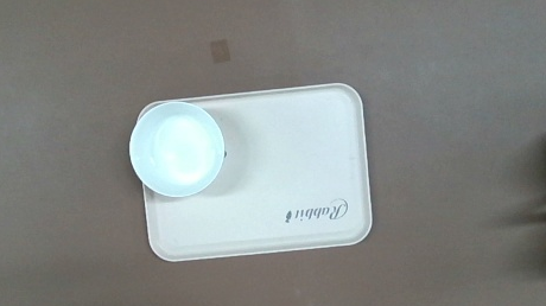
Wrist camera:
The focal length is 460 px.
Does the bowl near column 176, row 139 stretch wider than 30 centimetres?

no

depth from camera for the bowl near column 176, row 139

61.3 centimetres

